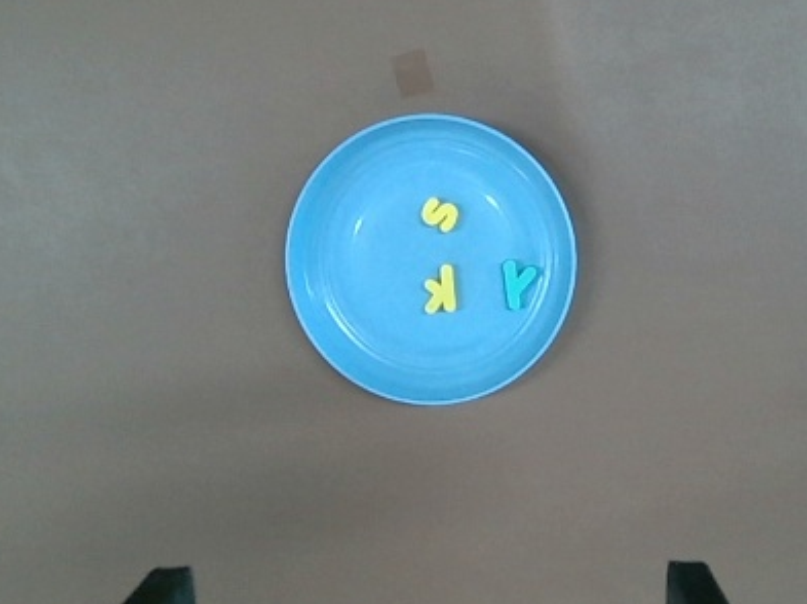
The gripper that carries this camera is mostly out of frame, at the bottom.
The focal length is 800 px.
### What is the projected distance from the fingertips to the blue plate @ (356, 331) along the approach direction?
About 0.399 m

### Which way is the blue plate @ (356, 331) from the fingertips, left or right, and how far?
0.081 m to the left

